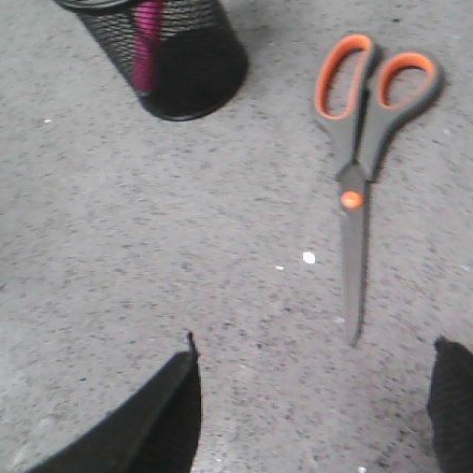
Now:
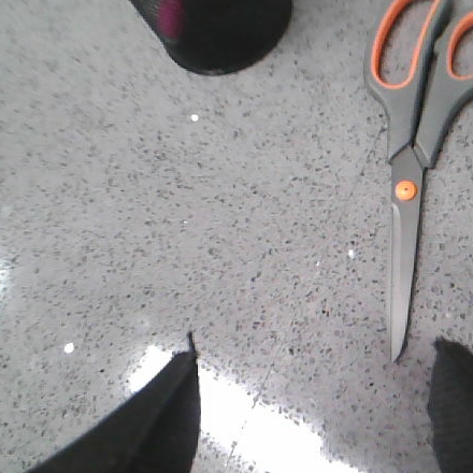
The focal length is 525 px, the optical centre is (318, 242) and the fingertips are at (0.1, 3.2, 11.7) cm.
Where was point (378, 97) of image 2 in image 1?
[324, 128]
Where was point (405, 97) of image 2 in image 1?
[346, 125]
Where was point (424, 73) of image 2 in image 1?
[360, 106]
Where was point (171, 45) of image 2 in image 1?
[145, 97]
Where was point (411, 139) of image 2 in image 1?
[353, 158]
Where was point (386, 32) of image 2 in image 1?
[328, 77]
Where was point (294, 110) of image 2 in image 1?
[253, 143]
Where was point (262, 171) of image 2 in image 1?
[227, 195]
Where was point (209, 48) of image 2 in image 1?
[178, 98]
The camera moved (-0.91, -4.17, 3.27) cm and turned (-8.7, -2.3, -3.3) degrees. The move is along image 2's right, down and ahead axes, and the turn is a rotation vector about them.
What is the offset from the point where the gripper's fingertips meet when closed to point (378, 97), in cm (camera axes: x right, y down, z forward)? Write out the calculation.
Match in image 1: (324, 128)
Lens distortion: small
Corrected for the turn = (324, 128) rotated by (8.7, 2.3, 3.3) degrees = (355, 42)
Disparity in y = 42 − 97 = -55 px
Pixels from centre = 42 − 242 = -200 px
Depth = (focal length × move down − pixels from centre × move ahead) / disparity = (525 × (-4.17) − (-200) × 3.27) / (-55) = (-2189.25 − (-654)) / (-55) = -1535.25 / (-55) = 27.9 cm
Right of the camera = (x − centre x) × depth / focal length = (378 − 318) × 27.9 / 525 = 3.2 cm
Down from the camera = (y − centre y) × depth / focal length = (97 − 242) × 27.9 / 525 = -7.7 cm
Offset = (right, down, depth) − fingertips = (3.2, -7.7, 27.9) − (0.1, 3.2, 11.7) = (3.1, -10.9, 16.2) cm
Between the fingers? no
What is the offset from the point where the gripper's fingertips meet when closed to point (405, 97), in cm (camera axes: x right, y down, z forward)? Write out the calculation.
Match in image 1: (346, 125)
Lens distortion: small
Corrected for the turn = (346, 125) rotated by (8.7, 2.3, 3.3) degrees = (378, 40)
Disparity in y = 40 − 97 = -57 px
Pixels from centre = 40 − 242 = -202 px
Depth = (focal length × move down − pixels from centre × move ahead) / disparity = (525 × (-4.17) − (-202) × 3.27) / (-57) = (-2189.25 − (-660.54)) / (-57) = -1528.71 / (-57) = 26.8 cm
Right of the camera = (x − centre x) × depth / focal length = (405 − 318) × 26.8 / 525 = 4.4 cm
Down from the camera = (y − centre y) × depth / focal length = (97 − 242) × 26.8 / 525 = -7.4 cm
Offset = (right, down, depth) − fingertips = (4.4, -7.4, 26.8) − (0.1, 3.2, 11.7) = (4.3, -10.6, 15.1) cm
Between the fingers? no
